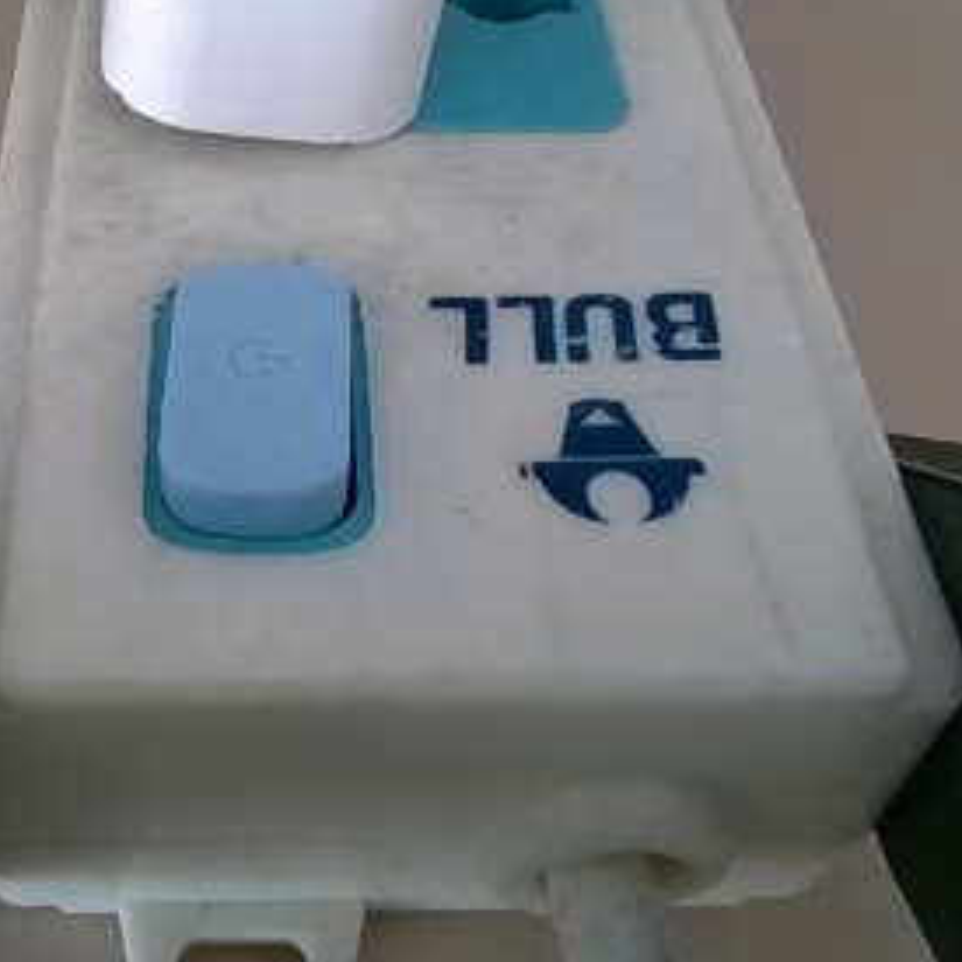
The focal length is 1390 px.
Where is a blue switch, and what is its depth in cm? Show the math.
Position in the image: (257, 372)
Edges: (162, 400), (351, 400)
Size in pixels = 351 - 162 = 189 px
True size ≈ 1.1 cm
Distance from the camera = focal length * true size / size in pixels = 1390 * 1.1 / 189 = 8.1 cm
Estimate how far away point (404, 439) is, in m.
0.081
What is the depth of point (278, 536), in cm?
7.6
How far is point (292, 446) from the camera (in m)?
0.076
